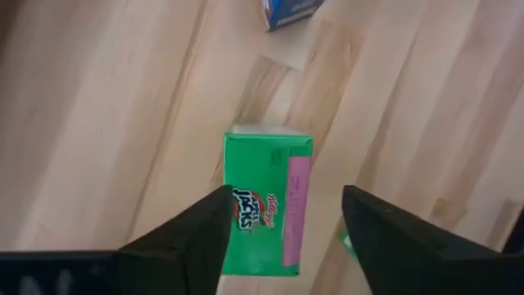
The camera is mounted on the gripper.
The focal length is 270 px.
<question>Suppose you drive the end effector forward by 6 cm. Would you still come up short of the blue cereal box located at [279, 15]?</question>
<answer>Yep</answer>
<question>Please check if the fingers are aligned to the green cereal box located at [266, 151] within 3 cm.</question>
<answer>Yep</answer>
